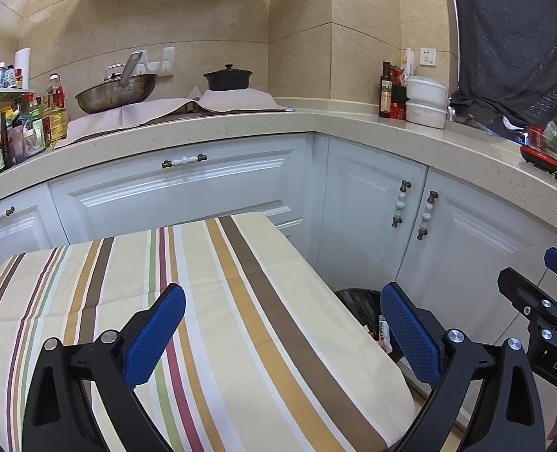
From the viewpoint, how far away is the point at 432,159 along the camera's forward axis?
40.0cm

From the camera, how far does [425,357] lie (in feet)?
0.210

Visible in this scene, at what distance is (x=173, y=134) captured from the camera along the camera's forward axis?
0.515 metres

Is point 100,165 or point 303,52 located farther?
point 303,52

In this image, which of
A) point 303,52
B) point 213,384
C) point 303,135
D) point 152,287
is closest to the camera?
point 213,384

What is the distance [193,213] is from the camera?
66.0 cm

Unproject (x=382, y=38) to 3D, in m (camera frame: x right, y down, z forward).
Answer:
(0.452, -0.822, 0.748)

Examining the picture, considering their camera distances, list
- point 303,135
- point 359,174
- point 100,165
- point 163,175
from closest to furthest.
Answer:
point 100,165 → point 163,175 → point 359,174 → point 303,135

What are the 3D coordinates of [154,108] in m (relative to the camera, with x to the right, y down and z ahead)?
(-0.342, -0.318, 0.543)

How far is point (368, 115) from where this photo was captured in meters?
0.863

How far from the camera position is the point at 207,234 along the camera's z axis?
48.4 cm

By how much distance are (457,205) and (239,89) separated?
795 millimetres

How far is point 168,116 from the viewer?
0.554 metres

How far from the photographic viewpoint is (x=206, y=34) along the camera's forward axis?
32.95 inches

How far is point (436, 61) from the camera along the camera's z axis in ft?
2.278

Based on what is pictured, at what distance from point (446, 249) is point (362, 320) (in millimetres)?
310

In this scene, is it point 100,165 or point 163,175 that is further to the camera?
point 163,175

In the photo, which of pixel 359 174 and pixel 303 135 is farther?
pixel 303 135

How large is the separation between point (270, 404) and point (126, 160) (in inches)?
22.81

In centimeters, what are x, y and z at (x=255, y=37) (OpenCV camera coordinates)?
(-12.3, -96.4, 95.6)

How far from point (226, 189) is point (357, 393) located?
23.73 inches

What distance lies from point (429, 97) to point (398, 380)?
0.911 m

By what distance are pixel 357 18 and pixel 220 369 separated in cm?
113.6
